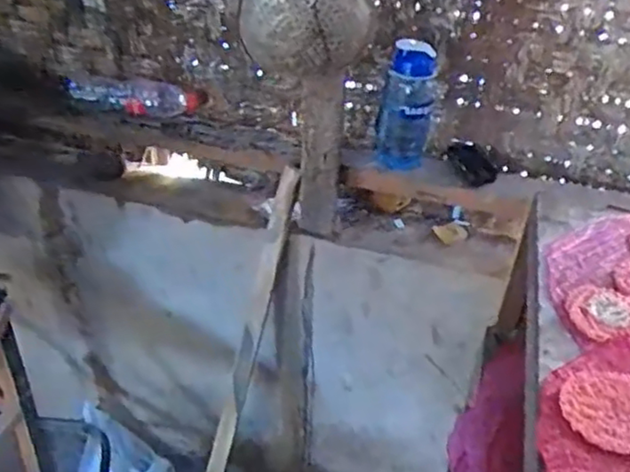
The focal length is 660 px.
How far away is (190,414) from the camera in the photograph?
147.7 cm

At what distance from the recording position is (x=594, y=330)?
0.639 m

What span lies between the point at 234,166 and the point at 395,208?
0.312m

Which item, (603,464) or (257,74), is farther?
(257,74)

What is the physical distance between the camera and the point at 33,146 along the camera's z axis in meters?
1.356

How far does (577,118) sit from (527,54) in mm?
136

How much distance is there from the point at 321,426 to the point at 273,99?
689mm

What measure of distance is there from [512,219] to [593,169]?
0.159m

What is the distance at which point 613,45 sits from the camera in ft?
3.332

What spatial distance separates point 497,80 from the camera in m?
1.088

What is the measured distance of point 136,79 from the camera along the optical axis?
1198mm

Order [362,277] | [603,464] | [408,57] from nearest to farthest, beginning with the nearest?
[603,464] < [408,57] < [362,277]

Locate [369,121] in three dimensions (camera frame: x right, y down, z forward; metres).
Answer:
(0.098, -0.208, 1.188)

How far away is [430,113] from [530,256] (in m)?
0.420

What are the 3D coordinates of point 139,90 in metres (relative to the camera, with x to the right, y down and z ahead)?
(-0.315, -0.263, 1.183)

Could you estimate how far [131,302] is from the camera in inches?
52.47

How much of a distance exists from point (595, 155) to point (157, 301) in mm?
850

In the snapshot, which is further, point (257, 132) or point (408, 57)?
point (257, 132)

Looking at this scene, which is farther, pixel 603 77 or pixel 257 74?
pixel 257 74

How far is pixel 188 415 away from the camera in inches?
58.44

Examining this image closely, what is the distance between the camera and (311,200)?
3.602ft

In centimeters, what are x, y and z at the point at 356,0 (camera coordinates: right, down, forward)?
(5.4, -30.6, 85.3)

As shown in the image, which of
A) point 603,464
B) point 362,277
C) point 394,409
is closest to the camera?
point 603,464
